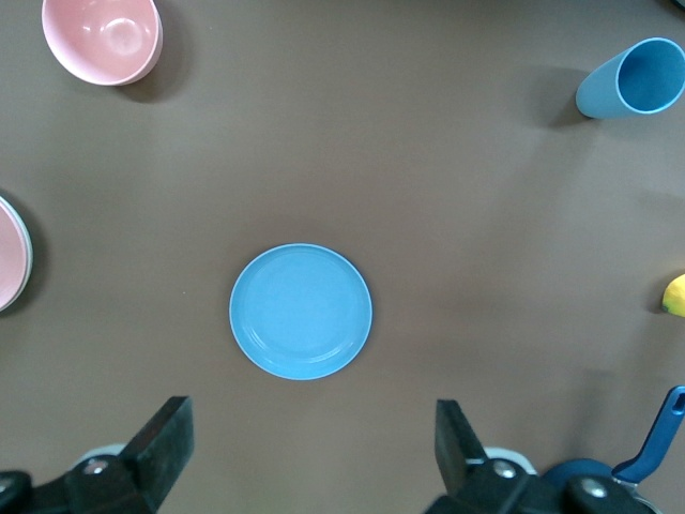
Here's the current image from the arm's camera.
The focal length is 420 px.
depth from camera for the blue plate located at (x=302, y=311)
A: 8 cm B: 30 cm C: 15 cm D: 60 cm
D
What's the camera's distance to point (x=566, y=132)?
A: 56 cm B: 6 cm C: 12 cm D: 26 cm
A
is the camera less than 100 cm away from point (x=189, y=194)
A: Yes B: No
A
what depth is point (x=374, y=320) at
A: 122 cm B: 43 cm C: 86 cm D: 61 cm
D
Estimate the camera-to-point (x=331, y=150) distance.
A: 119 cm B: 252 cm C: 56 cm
C
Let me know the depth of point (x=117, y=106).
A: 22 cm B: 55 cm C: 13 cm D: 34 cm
B
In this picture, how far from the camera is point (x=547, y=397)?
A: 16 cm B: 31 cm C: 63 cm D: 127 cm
C
